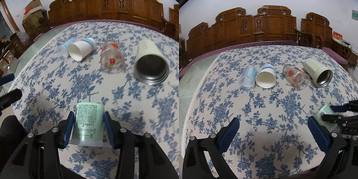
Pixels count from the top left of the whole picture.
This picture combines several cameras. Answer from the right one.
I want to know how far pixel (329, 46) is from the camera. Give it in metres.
1.186 m from the camera.
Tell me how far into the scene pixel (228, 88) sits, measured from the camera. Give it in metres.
0.317 m or so.
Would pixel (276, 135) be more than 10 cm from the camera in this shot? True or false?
true
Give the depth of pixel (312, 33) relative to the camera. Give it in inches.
Roughly 43.6 in.
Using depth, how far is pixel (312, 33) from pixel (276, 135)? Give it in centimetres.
It's about 162.7 cm.
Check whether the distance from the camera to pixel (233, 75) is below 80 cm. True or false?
true
